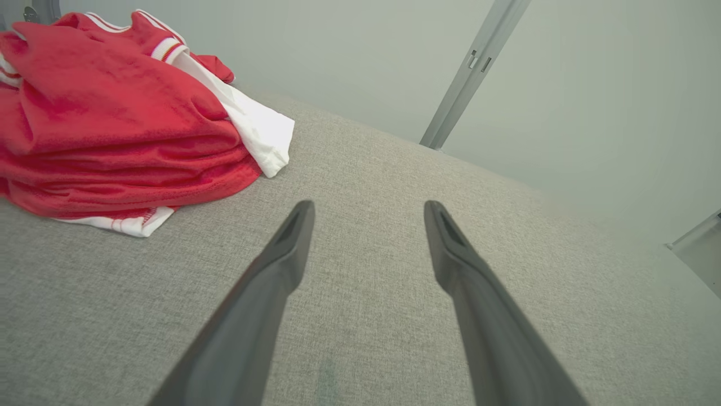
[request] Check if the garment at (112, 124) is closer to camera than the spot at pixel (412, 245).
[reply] yes
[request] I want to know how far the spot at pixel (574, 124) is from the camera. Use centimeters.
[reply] 71.7
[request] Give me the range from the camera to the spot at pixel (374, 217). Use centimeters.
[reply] 26.5
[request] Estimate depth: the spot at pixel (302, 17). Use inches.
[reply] 24.1
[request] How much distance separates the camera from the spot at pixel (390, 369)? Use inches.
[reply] 6.8
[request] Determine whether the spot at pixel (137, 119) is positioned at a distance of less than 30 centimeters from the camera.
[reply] yes
